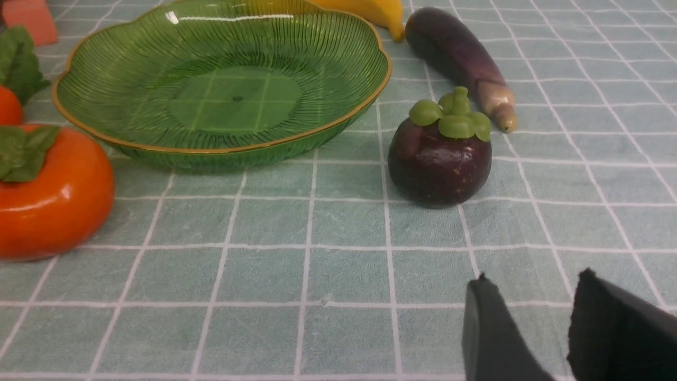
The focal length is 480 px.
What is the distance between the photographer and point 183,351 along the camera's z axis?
0.761 ft

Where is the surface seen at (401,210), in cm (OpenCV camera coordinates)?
(3.3, 0.8, 30.3)

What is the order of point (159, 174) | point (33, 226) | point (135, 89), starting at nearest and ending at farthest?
point (33, 226)
point (159, 174)
point (135, 89)

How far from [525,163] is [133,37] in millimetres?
345

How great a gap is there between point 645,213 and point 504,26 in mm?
287

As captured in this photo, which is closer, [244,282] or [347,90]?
[244,282]

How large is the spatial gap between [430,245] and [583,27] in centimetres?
37.2

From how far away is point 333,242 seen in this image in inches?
11.15

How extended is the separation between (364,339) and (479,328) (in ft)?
0.506

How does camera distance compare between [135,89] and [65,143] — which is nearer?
[65,143]

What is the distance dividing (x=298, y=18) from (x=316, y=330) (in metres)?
0.314

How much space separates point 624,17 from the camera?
21.01 inches

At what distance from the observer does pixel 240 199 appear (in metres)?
0.309

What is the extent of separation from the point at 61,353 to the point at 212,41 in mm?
313

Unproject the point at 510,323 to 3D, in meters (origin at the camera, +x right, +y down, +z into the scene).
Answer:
(0.031, 0.024, 0.092)

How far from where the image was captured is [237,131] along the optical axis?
0.367 m

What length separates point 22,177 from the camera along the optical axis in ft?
0.796

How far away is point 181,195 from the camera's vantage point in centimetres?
31.1

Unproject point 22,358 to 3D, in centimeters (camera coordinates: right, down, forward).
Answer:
(-15.6, 7.6, 22.9)

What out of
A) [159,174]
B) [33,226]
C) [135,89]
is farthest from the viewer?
[135,89]

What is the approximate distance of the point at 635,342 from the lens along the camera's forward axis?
0.275 feet

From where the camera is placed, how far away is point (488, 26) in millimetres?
513

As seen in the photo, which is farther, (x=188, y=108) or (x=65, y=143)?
(x=188, y=108)
